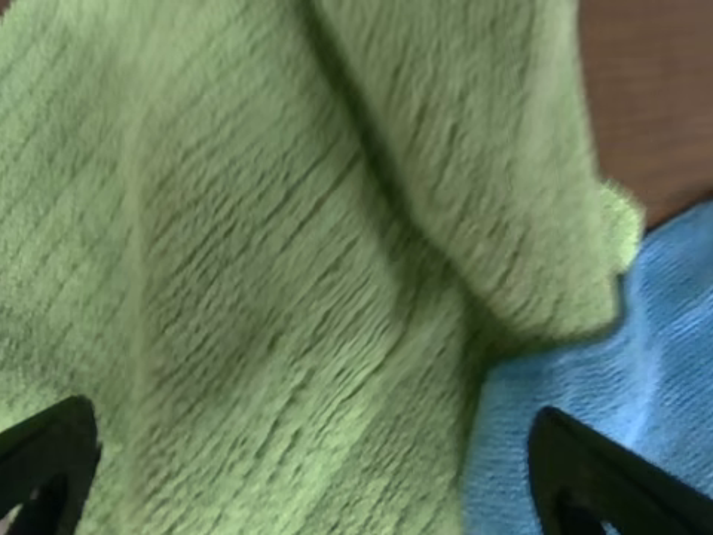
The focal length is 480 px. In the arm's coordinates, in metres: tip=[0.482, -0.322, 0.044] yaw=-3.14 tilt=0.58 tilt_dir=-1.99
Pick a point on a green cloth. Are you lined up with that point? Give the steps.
Green cloth: at (223, 213)
Where the gripper would land: (266, 397)
Offset right in the image ≈ -0.015 m
Offset up in the image ≈ 0.054 m
Image right, in the arm's axes = (cos(yaw), sin(yaw)) = (cos(-3.14), sin(-3.14)) = (-1.000, -0.002)
Image up, in the arm's axes = (-sin(yaw), cos(yaw)) = (0.002, -1.000)
Move = offset right × image right + offset up × image up = -0.015 × (-1.000, -0.002) + 0.054 × (0.002, -1.000) = (0.015, -0.054) m
Target = tip + move = (0.482, -0.322) + (0.015, -0.054) = (0.497, -0.376) m
Length of the move = √(0.015² + (-0.054)²) = 0.056 m
Lined up (within 0.02 m)? 0.056 ≥ 0.02, so no
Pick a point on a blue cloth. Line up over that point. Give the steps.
Blue cloth: at (676, 385)
Where the gripper would land: (266, 397)
Offset right in the image ≈ 0.138 m
Offset up in the image ≈ 0.002 m
Image right, in the arm's axes = (cos(yaw), sin(yaw)) = (cos(-3.14), sin(-3.14)) = (-1.000, -0.002)
Image up, in the arm's axes = (-sin(yaw), cos(yaw)) = (0.002, -1.000)
Move = offset right × image right + offset up × image up = 0.138 × (-1.000, -0.002) + 0.002 × (0.002, -1.000) = (-0.138, -0.002) m
Target = tip + move = (0.482, -0.322) + (-0.138, -0.002) = (0.344, -0.324) m
Length of the move = √((-0.138)² + (-0.002)²) = 0.138 m
Lined up before the move (within 0.02 m)? 0.138 ≥ 0.02, so no
